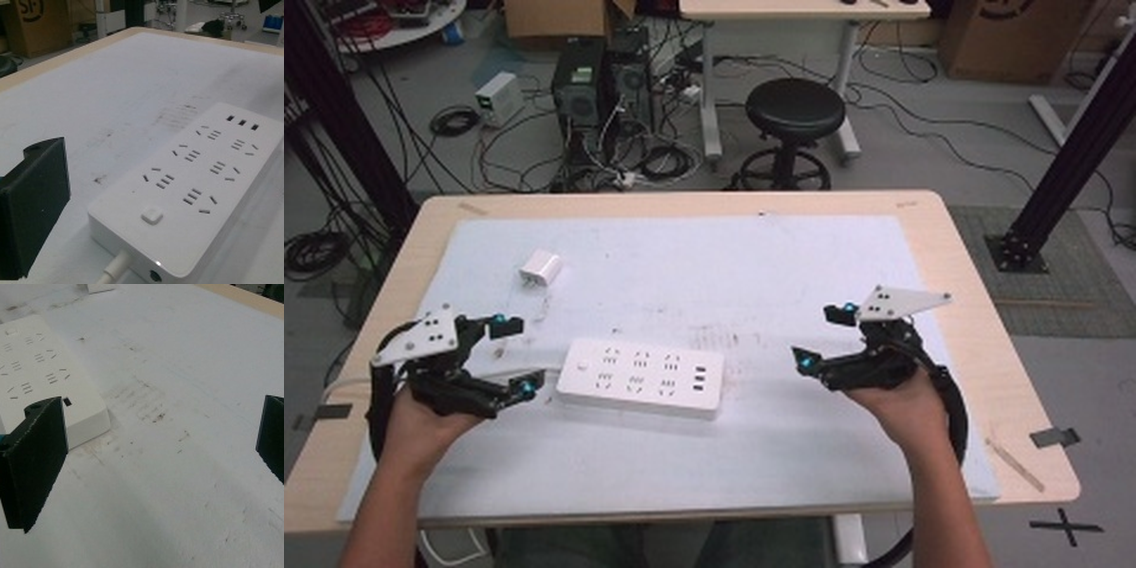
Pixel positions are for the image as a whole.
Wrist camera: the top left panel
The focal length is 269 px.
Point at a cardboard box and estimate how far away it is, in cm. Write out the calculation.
Pixel: (40, 24)
Edges: (6, 32), (68, 17)
Apparent size = √((68 − 6)² + (32 − 17)²) = 64 px
Actual size ≈ 57.8 cm
Distance from the camera = focal length × actual size ÷ apparent size = 269 × 57.8 ÷ 64 = 242.9 cm
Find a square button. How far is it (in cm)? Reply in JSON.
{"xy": [152, 217], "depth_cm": 18.5}
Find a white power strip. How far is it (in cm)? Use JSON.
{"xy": [194, 185], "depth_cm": 21.3}
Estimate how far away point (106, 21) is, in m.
2.26
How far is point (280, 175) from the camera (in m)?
0.27
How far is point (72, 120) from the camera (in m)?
0.34
